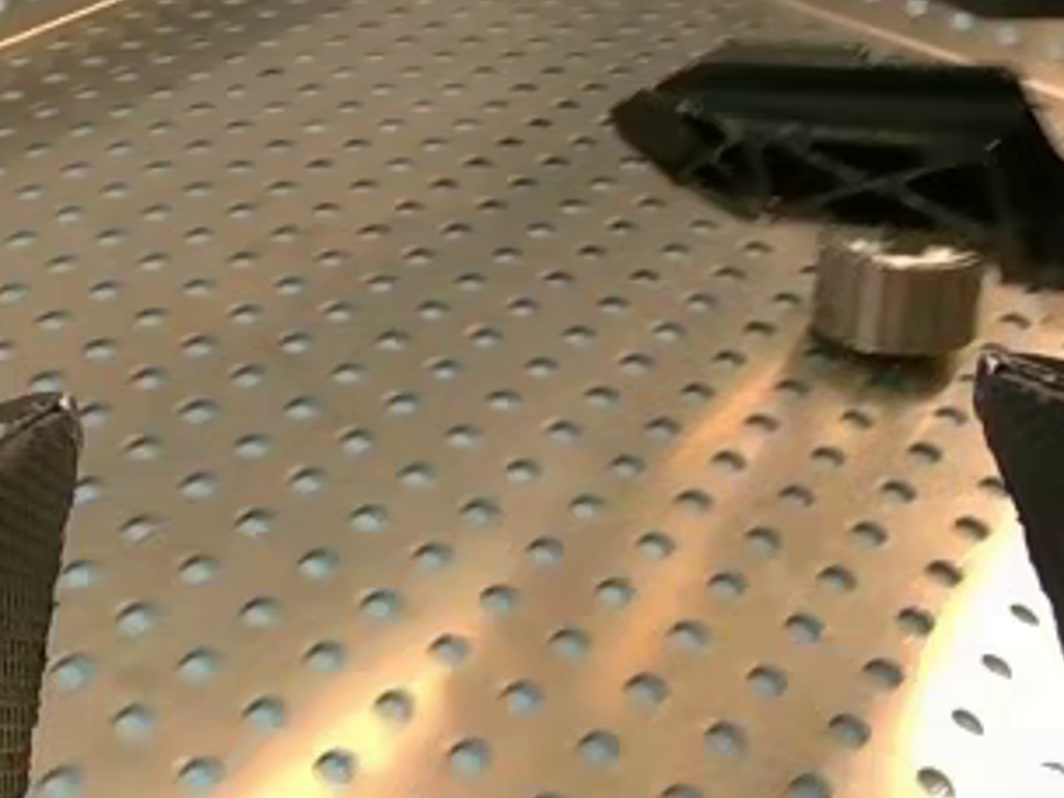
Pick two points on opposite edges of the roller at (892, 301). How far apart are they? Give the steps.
True size ≈ 3.4 cm
Opposite edges: (818, 289), (977, 316)
Size in pixels = √((977 − 818)² + (316 − 289)²) = 161 px
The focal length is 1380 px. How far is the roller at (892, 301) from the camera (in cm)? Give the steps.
Distance = focal length × true size / size in pixels = 1380 × 3.4 / 161 = 29.1 cm
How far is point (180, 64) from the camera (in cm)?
39.6
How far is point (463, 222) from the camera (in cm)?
34.3
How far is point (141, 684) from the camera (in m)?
0.22
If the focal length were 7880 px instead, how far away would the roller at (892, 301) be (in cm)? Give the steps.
Distance = focal length × true size / size in pixels = 7880 × 3.4 / 161 = 166.4 cm
